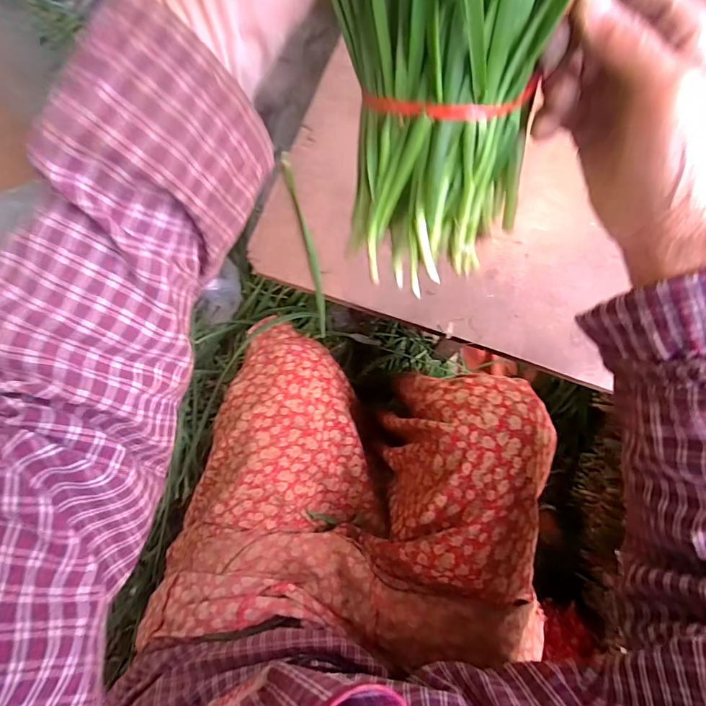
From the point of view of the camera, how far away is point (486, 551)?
335 millimetres

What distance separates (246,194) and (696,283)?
0.752ft

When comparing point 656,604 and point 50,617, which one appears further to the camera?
point 656,604

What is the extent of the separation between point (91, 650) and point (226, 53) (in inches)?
10.28

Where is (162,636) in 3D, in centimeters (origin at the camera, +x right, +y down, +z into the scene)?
(-18.0, 26.8, 39.3)

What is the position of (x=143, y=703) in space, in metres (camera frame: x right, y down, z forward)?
(-0.170, 0.284, 0.337)

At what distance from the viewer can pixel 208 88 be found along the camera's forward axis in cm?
18.0

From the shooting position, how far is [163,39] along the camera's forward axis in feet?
0.545

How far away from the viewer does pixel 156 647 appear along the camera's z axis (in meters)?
0.397

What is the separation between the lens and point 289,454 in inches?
16.89

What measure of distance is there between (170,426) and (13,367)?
90 mm

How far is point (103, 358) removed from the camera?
0.206 metres

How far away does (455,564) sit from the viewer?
1.101ft

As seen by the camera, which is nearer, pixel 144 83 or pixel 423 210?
pixel 144 83

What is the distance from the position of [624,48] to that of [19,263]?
10.77 inches

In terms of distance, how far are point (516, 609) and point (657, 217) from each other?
31.9cm

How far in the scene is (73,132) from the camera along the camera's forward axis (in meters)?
0.163

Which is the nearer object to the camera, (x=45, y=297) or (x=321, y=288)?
(x=45, y=297)

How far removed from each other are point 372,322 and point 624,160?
2.071ft

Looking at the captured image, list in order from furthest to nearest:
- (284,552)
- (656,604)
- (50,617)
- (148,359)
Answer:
(284,552) → (656,604) → (148,359) → (50,617)

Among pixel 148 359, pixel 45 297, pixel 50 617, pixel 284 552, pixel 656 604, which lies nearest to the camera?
pixel 50 617

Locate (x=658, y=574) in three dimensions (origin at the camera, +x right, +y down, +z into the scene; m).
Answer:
(0.183, 0.132, 0.248)

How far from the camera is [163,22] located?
0.540 ft
